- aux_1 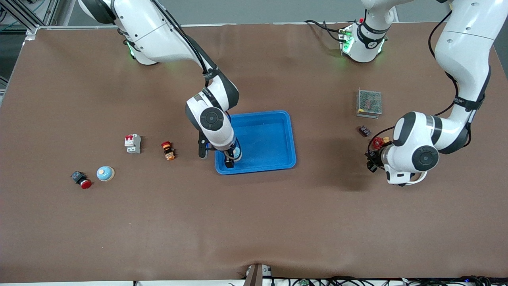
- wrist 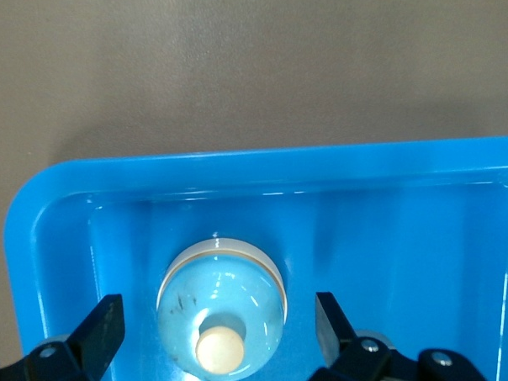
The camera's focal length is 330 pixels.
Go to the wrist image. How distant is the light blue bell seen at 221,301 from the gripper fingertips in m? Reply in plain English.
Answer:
The light blue bell seen at 221,301 sits 0.031m from the gripper's fingertips.
